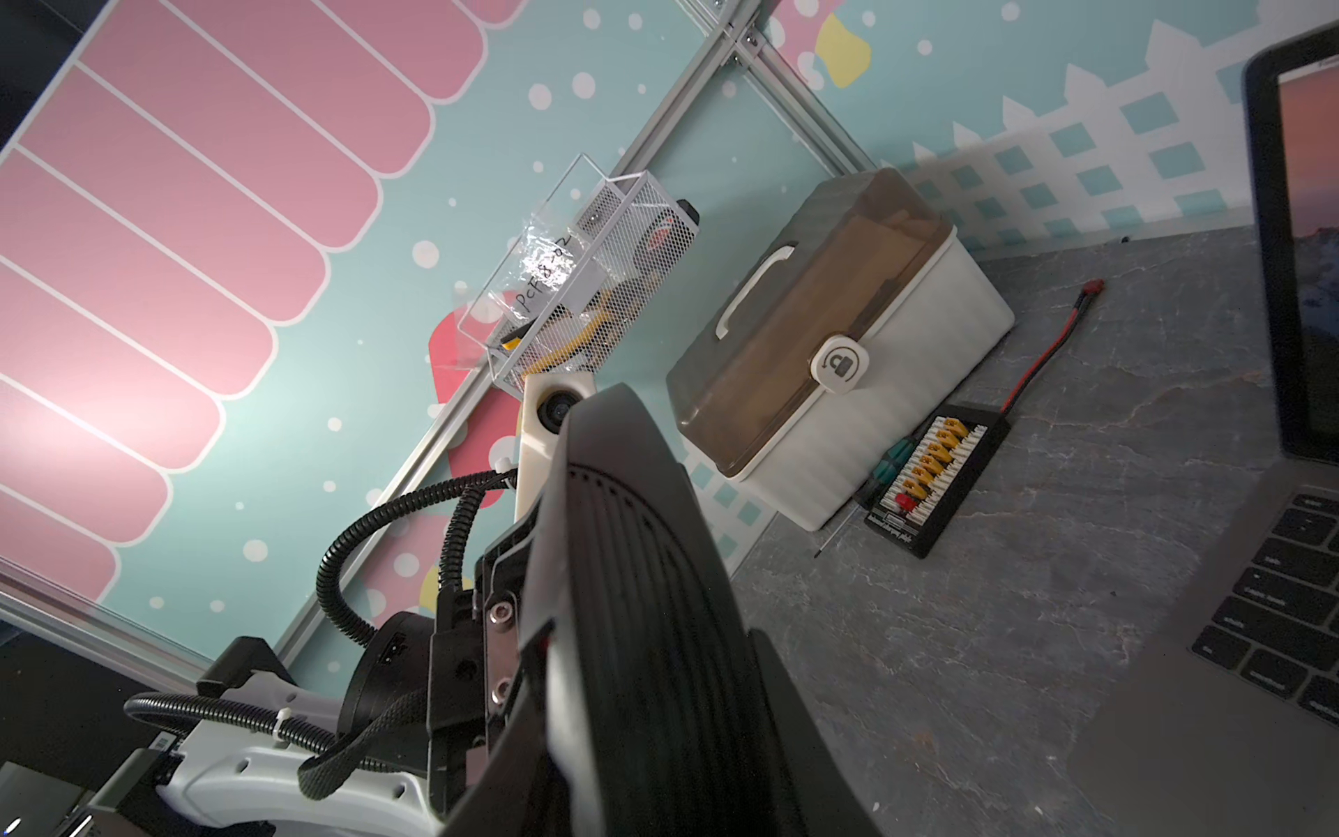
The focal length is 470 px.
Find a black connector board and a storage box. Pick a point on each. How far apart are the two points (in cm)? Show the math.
Black connector board: pixel (923, 498), depth ~ 44.5 cm
Storage box: pixel (862, 318), depth ~ 46.5 cm
Gap across the image ~ 17.0 cm
Depth gap = 46.5 - 44.5 = 2.0 cm
Distance = sqrt(gap across the image**2 + depth gap**2) = sqrt(17.0**2 + 2.0**2) = 17.1 cm
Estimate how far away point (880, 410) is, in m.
0.50
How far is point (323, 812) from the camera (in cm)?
26.9
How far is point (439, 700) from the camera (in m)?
0.20
